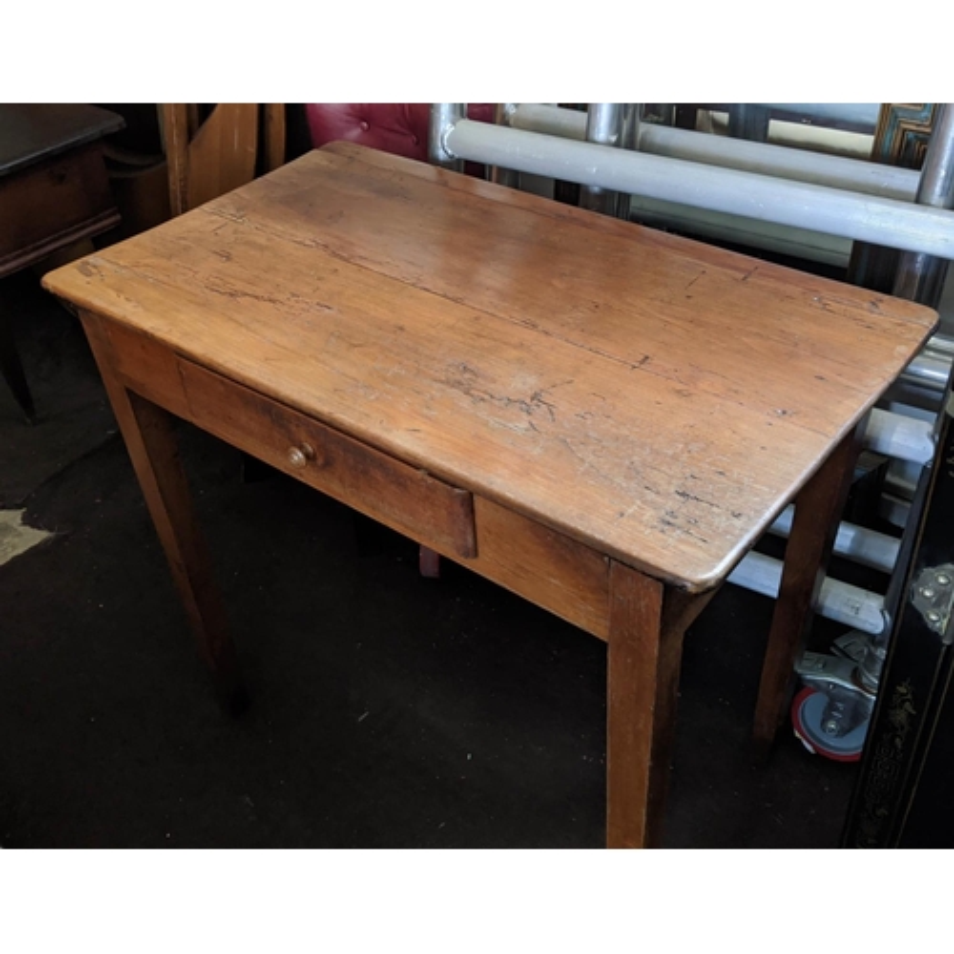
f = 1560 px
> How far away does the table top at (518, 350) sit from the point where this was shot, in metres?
Around 1.714 m.
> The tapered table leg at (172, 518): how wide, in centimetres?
Around 5.3 cm.
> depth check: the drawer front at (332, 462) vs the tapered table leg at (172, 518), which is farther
The tapered table leg.
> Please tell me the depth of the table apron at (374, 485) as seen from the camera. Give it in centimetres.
Around 166.8 cm.
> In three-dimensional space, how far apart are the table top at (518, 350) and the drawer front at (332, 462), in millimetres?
Around 237 mm.
